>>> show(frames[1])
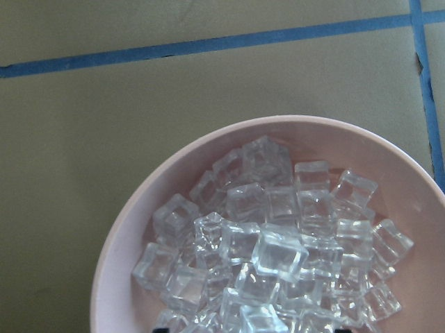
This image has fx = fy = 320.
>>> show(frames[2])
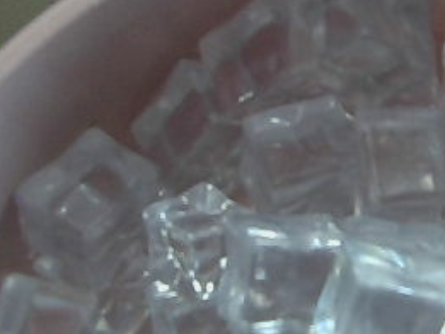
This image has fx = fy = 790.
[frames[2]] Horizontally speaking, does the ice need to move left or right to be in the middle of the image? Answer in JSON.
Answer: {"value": "left"}
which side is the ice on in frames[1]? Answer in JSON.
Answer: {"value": "left"}
